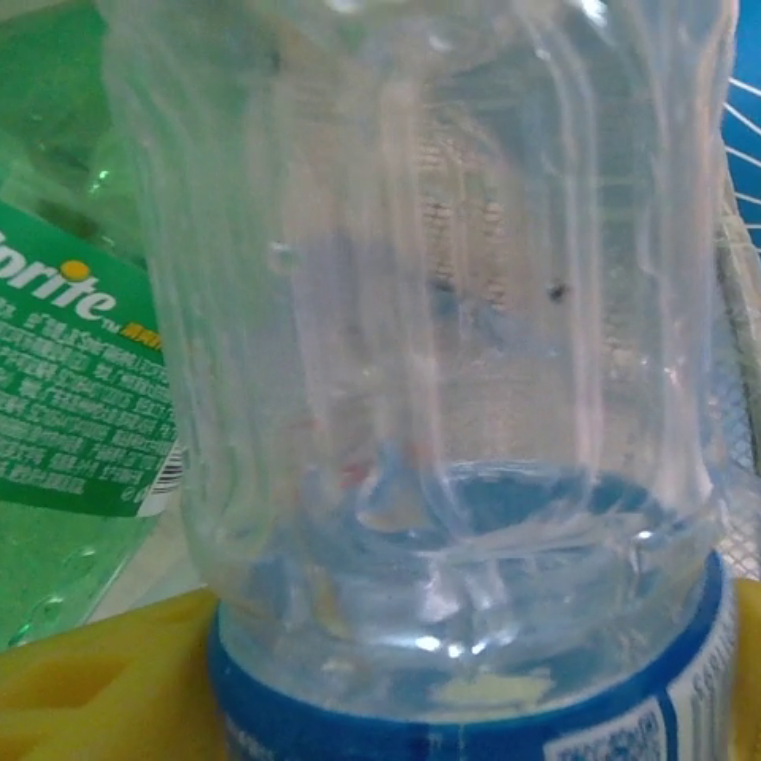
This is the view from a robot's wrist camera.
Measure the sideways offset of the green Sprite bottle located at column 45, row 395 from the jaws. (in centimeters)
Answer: 5.2 cm left to line up with the green Sprite bottle located at column 45, row 395.
